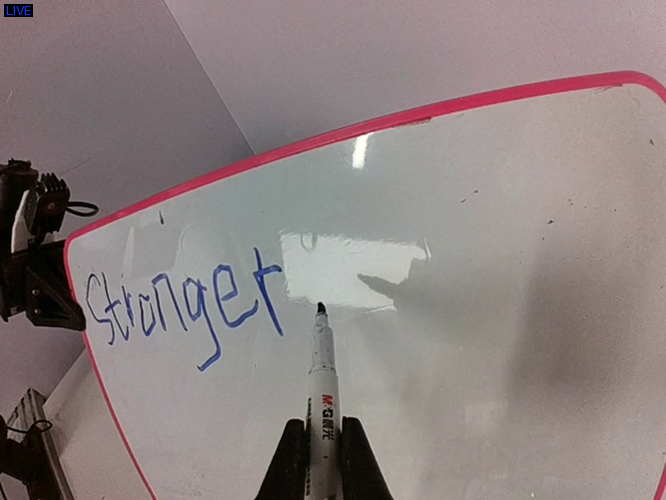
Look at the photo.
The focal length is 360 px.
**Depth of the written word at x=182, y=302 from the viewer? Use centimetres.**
~20.5 cm.

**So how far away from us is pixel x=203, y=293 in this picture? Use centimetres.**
~19.7 cm.

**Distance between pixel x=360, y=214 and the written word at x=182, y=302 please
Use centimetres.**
~12.3 cm.

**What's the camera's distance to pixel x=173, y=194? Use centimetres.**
~19.6 cm.

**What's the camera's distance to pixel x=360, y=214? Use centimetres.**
~15.6 cm.

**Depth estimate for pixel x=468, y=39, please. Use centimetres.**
~37.2 cm.

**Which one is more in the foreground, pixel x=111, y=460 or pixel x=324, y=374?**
Pixel x=324, y=374.

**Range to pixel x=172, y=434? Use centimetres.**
~23.4 cm.

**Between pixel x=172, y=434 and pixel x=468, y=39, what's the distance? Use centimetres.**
~52.2 cm.

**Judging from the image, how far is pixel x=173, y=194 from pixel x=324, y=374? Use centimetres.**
~14.4 cm.

